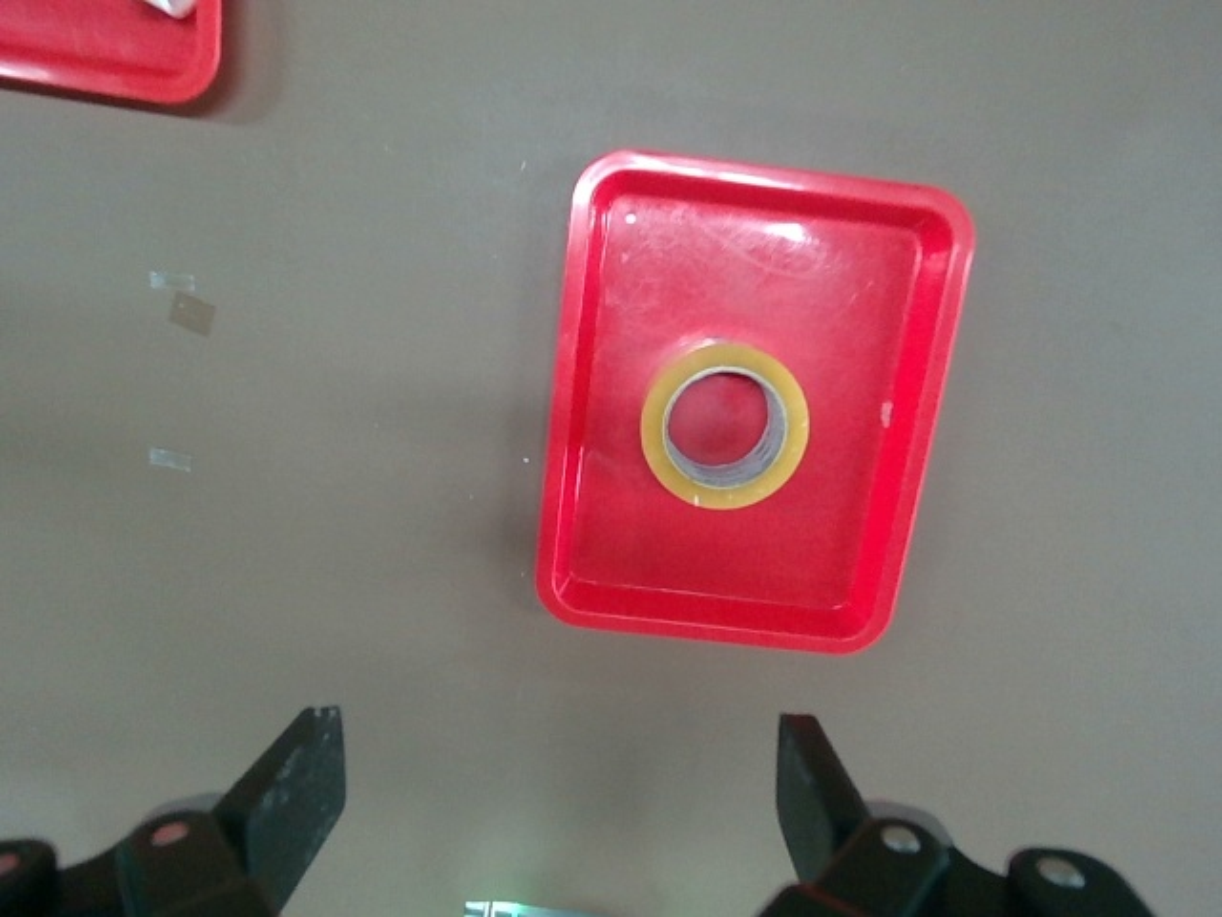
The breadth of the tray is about 263mm.
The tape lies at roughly 537mm from the camera.
